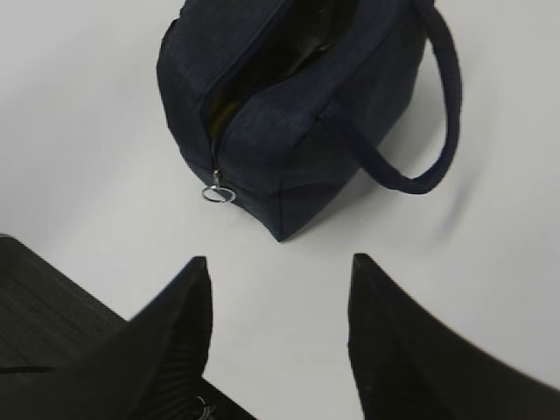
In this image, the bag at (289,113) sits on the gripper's right.
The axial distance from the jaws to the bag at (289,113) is 168 mm.
